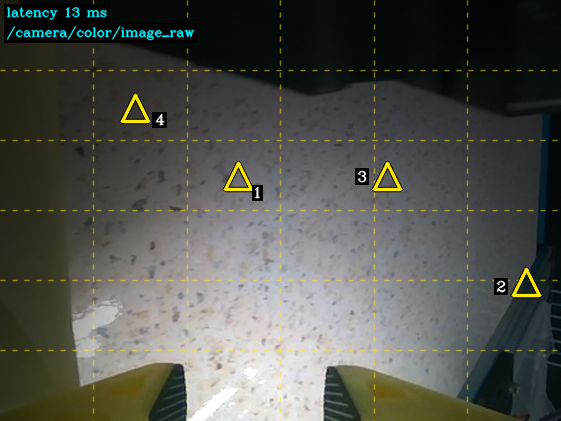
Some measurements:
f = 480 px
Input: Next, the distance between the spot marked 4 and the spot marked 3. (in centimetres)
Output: 14.4 cm
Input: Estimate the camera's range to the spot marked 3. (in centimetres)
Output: 23.2 cm
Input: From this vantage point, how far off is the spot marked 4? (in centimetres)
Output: 11.7 cm
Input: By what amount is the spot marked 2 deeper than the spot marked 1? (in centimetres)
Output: 37.5 cm
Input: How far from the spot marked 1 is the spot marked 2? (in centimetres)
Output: 47.2 cm
